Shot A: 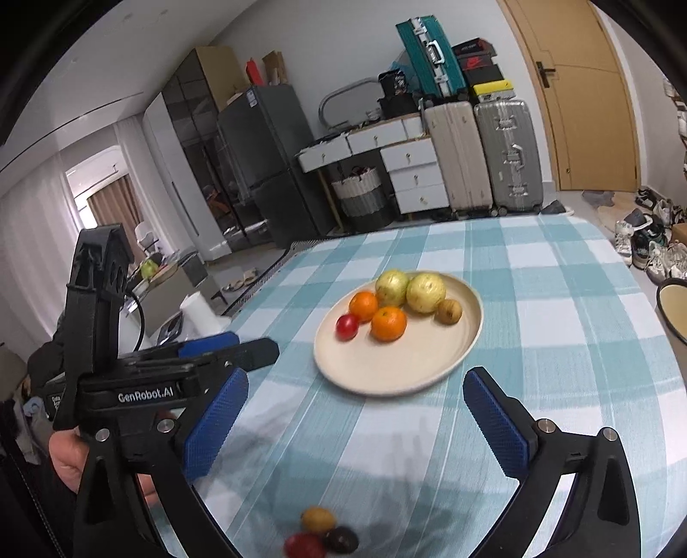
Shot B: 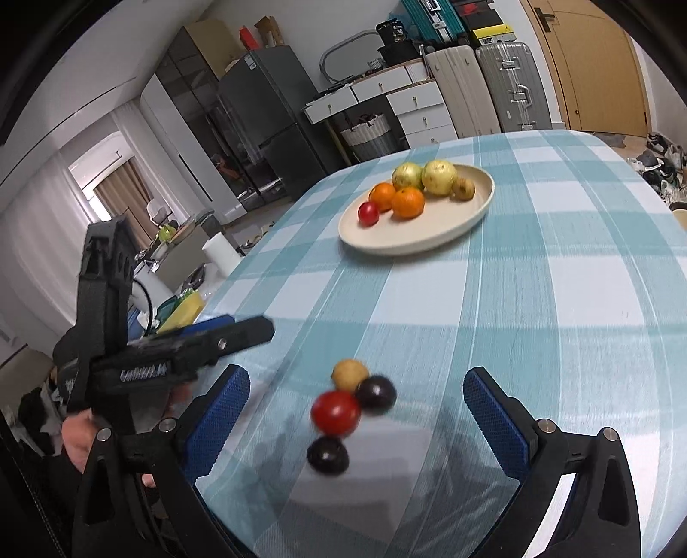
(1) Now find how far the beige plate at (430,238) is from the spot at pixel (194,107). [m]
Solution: 3.419 m
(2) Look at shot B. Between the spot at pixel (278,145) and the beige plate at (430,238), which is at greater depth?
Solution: the spot at pixel (278,145)
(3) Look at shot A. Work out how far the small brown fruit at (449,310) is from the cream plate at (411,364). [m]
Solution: 0.080 m
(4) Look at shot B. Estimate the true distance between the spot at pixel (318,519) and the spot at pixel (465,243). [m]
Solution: 0.290 m
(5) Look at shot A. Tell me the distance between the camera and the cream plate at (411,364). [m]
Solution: 0.292 m
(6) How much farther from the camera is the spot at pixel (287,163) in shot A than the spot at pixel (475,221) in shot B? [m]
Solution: 1.756 m
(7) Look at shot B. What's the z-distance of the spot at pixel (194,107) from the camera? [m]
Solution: 2.036 m
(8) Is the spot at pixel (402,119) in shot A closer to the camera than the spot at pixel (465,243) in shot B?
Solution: no
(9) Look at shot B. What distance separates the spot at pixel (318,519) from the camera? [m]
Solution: 0.135 m
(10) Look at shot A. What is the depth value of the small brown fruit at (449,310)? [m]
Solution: 0.307 m
